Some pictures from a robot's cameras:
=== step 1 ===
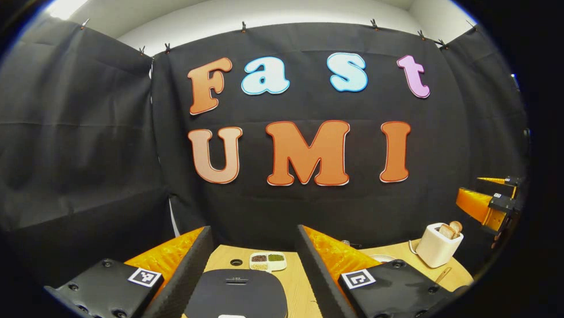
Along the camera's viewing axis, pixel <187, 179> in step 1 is 104 cm out.
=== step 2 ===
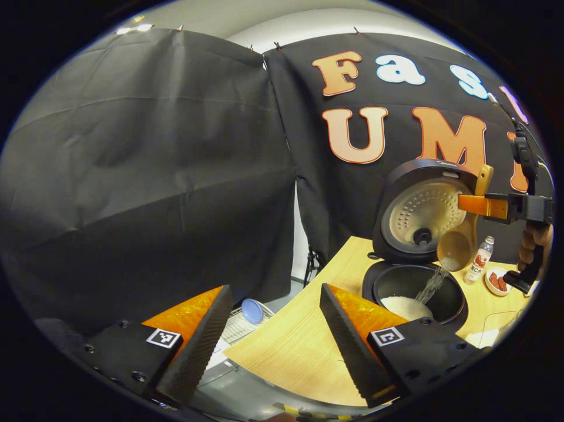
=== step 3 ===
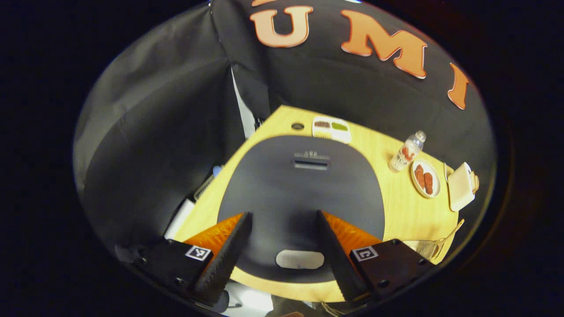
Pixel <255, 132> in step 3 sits 61 cm from the camera.
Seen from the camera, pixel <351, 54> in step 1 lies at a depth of 73 cm.
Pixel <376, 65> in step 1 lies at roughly 71 cm from the camera.
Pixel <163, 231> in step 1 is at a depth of 92 cm.
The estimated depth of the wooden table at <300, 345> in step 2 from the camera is 32 cm.
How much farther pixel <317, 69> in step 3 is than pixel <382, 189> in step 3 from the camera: 14 cm.
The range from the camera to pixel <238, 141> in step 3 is 130 cm.
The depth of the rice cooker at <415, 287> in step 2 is 34 cm.
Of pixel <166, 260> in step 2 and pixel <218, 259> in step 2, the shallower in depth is pixel <166, 260> in step 2.
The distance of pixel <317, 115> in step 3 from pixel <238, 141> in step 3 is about 87 cm.
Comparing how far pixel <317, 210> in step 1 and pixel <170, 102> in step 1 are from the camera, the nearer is pixel <317, 210> in step 1.
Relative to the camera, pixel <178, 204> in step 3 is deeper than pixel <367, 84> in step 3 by 31 cm.
